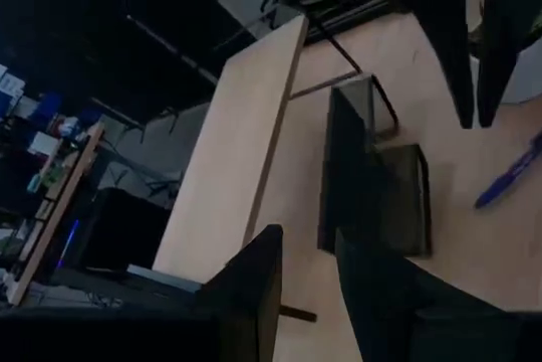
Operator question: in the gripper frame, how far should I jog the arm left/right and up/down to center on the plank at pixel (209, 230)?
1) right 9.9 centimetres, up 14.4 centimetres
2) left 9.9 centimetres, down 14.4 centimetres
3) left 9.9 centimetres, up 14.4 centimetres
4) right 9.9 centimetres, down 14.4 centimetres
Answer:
2)
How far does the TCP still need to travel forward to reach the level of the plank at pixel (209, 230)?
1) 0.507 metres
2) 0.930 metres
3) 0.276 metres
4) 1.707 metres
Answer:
3)
